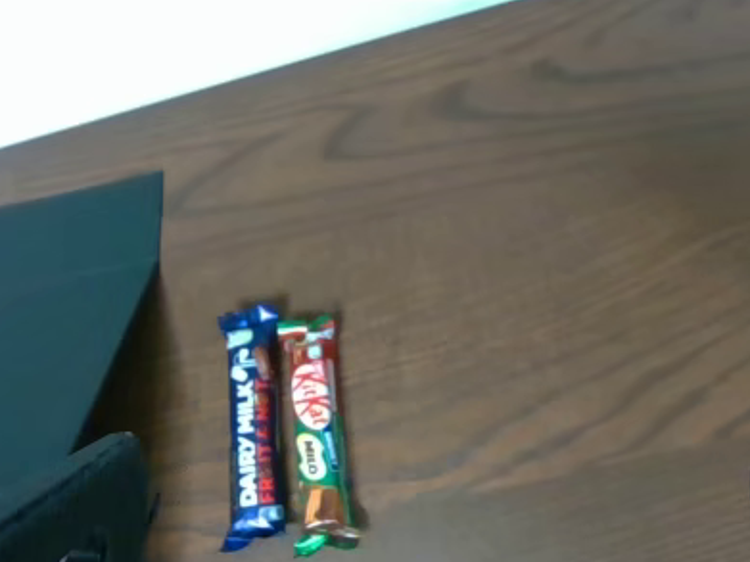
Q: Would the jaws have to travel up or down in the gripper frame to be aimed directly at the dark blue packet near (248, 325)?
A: down
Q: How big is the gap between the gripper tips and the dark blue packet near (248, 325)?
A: 0.340 m
